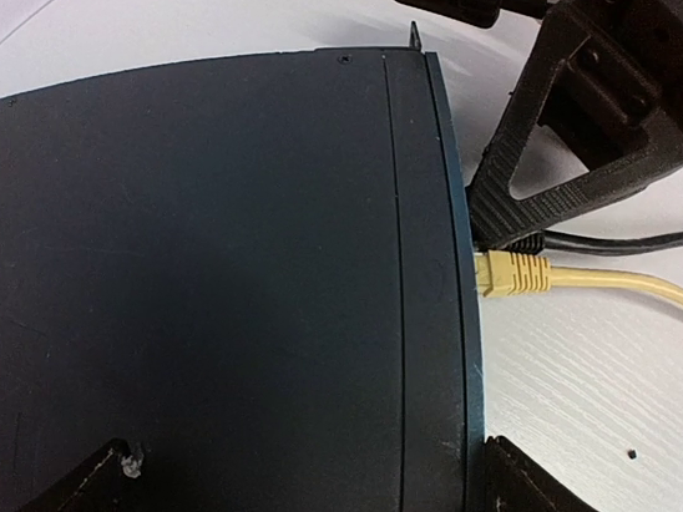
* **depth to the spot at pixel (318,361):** 10.7 centimetres.
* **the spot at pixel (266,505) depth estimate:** 9.3 centimetres.
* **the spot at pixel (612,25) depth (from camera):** 10.8 centimetres.
